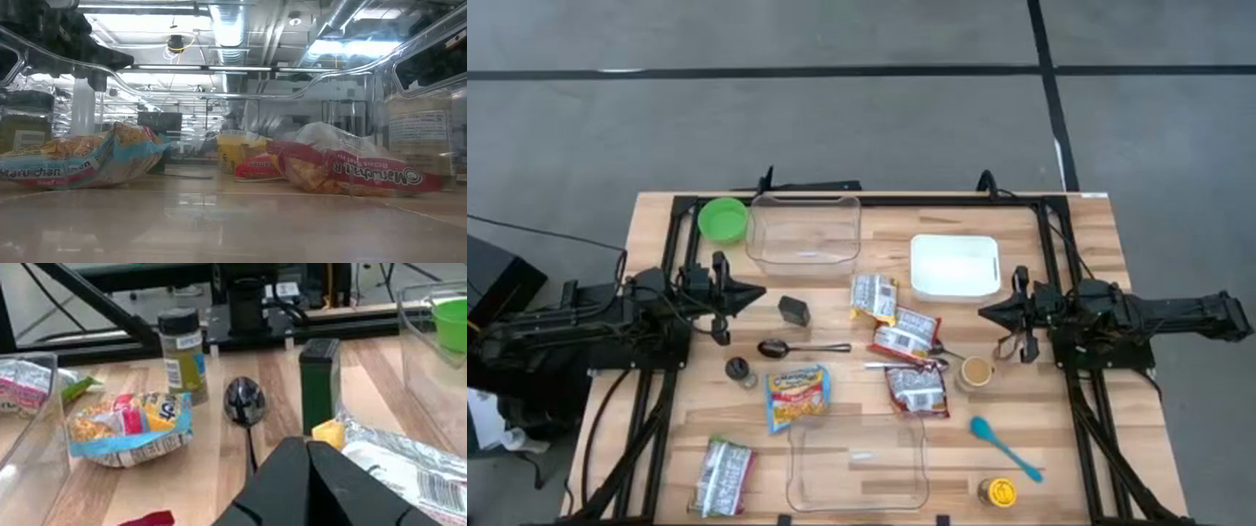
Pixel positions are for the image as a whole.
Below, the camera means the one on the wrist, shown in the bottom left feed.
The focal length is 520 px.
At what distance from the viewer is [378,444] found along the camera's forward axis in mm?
335

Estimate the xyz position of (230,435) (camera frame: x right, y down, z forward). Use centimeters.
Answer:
(-0.2, 4.0, 52.4)

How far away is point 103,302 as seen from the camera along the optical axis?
0.739 metres

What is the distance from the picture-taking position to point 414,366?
545 mm

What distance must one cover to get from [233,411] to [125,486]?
152 millimetres

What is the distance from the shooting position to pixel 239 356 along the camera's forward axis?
2.404 feet

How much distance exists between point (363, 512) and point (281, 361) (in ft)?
2.064

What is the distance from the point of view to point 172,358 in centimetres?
58.9

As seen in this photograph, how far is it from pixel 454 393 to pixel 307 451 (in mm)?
373

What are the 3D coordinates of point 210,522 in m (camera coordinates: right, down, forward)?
(-0.016, 0.096, 0.401)

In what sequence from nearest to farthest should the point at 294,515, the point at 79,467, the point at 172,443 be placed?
1. the point at 294,515
2. the point at 172,443
3. the point at 79,467

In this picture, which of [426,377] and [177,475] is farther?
[426,377]

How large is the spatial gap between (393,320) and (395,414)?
0.943 ft

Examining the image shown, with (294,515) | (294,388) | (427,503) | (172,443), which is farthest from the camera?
(294,388)

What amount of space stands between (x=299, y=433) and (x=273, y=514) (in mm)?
446

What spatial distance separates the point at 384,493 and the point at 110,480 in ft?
1.370

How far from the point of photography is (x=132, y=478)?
0.469 metres

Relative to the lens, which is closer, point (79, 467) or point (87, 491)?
point (87, 491)

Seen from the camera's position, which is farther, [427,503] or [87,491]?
[87,491]

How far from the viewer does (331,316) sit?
2.657 ft

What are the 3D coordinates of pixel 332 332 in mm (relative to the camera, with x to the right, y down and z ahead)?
(146, -91, 761)

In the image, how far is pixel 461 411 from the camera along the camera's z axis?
422mm

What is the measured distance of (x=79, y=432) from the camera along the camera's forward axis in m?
0.450
